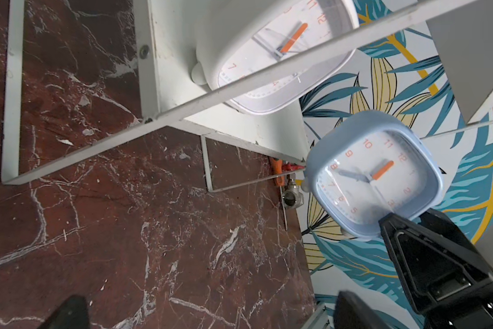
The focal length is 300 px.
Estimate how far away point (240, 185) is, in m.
0.56
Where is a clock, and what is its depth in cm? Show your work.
Location: (371, 172)
Opposite edges: (336, 127), (404, 217)
Apparent size = √((404 − 336)² + (217 − 127)²) = 113 px
True size ≈ 9.2 cm
Distance from the camera = focal length × true size / apparent size = 300 × 9.2 / 113 = 24.4 cm
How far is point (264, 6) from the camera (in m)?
0.15
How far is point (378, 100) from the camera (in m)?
0.76
